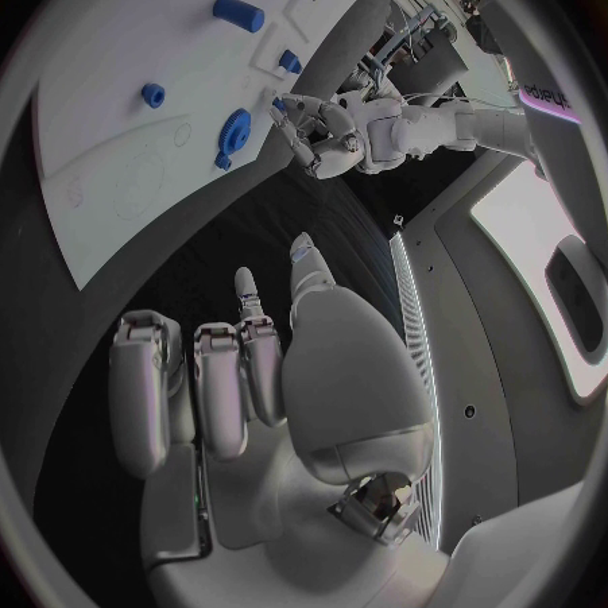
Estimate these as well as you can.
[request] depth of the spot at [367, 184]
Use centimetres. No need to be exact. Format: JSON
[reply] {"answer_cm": 237}
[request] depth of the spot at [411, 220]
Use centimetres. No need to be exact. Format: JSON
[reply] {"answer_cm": 270}
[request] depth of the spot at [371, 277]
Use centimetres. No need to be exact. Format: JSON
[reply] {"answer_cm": 173}
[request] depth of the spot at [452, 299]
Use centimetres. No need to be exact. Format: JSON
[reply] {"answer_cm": 171}
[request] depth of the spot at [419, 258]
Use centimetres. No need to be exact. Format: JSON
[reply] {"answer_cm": 232}
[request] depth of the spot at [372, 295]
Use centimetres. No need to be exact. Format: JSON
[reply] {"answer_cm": 161}
